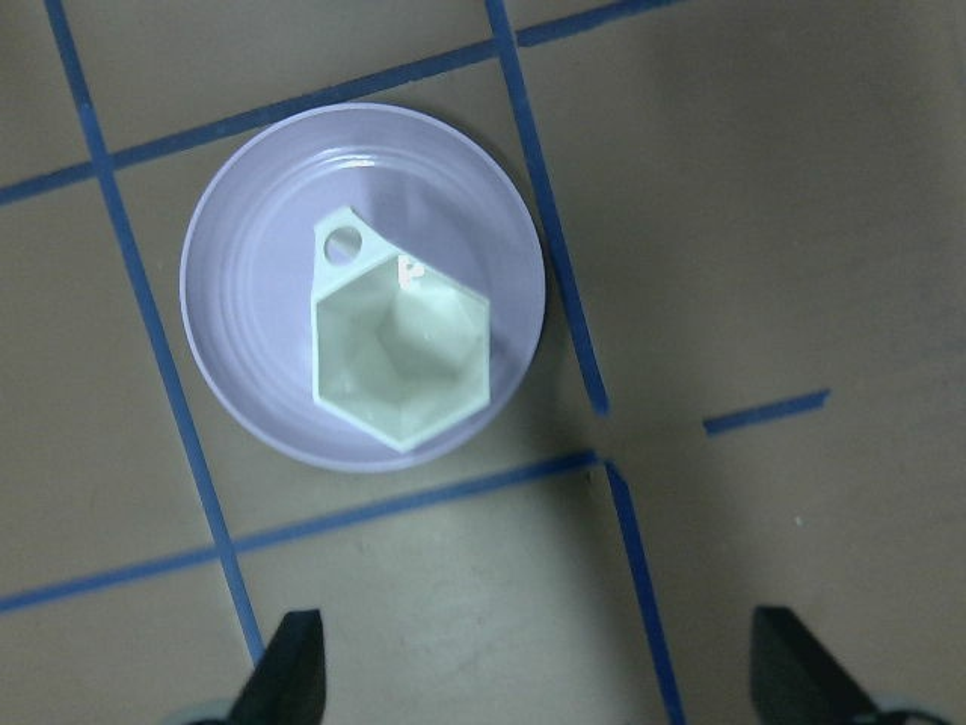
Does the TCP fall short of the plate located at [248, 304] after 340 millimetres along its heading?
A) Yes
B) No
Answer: B
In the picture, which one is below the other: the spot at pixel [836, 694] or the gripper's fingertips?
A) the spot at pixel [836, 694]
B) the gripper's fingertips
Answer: A
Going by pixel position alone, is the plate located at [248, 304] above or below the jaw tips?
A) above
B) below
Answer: A
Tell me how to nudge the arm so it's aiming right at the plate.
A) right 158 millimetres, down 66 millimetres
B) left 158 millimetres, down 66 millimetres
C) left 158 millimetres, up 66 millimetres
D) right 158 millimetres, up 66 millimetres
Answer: C
